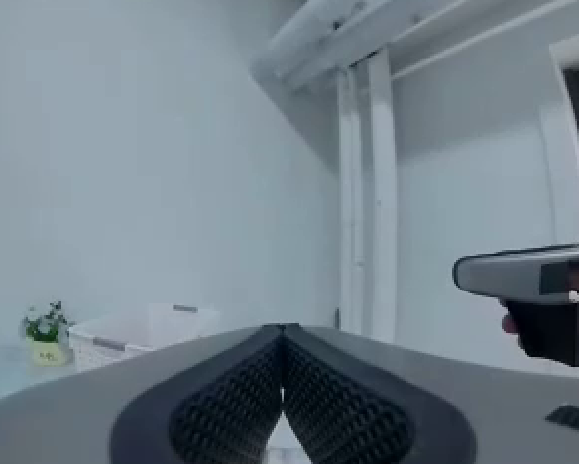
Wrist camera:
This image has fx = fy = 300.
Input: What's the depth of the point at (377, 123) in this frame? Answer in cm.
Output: Its depth is about 112.7 cm.
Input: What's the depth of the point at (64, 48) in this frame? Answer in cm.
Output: Its depth is about 88.1 cm.
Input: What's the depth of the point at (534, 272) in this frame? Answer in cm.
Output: Its depth is about 15.8 cm.
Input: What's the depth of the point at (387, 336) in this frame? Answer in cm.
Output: Its depth is about 114.2 cm.
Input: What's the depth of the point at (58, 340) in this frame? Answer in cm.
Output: Its depth is about 76.8 cm.
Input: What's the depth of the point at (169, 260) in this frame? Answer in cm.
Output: Its depth is about 115.0 cm.
